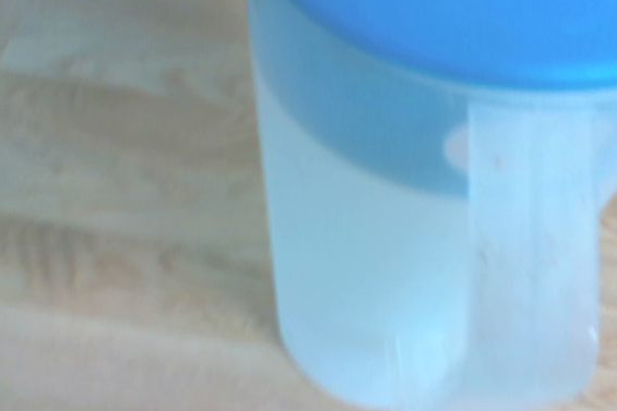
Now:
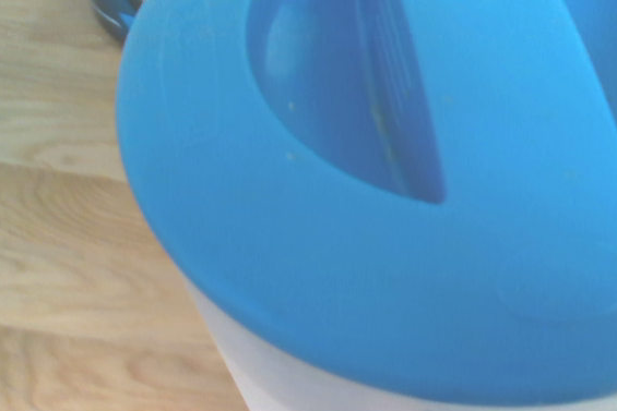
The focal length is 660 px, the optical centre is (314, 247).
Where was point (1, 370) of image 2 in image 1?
[42, 261]
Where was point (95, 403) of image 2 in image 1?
[130, 293]
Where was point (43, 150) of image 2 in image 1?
[75, 65]
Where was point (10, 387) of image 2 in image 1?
[51, 277]
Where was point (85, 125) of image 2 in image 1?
[114, 42]
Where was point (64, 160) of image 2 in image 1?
[96, 74]
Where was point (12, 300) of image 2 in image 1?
[51, 200]
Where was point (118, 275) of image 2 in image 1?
[149, 179]
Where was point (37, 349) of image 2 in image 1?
[75, 244]
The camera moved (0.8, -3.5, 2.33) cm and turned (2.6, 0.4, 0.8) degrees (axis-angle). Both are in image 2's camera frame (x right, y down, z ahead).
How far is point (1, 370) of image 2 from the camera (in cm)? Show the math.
In image 1: (42, 261)
Lens distortion: small
With the camera's turn undone = (42, 261) rotated by (-2.6, -0.4, -0.8) degrees = (36, 295)
Parallax in y = 295 - 370 = -75 px
Pixels from centre = 295 - 247 = 48 px
Depth = (focal length × move down - pixels from centre × move ahead) / parallax = (660 × (-3.5) - 48 × 2.33) / (-75) = (-2310 - 111.84) / (-75) = -2421.84 / (-75) = 32.3 cm
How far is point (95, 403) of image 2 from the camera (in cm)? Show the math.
In image 1: (130, 293)
Lens distortion: small
With the camera's turn undone = (130, 293) rotated by (-2.6, -0.4, -0.8) degrees = (125, 326)
Parallax in y = 326 - 403 = -77 px
Pixels from centre = 326 - 247 = 79 px
Depth = (focal length × move down - pixels from centre × move ahead) / parallax = (660 × (-3.5) - 79 × 2.33) / (-77) = (-2310 - 184.07) / (-77) = -2494.07 / (-77) = 32.4 cm
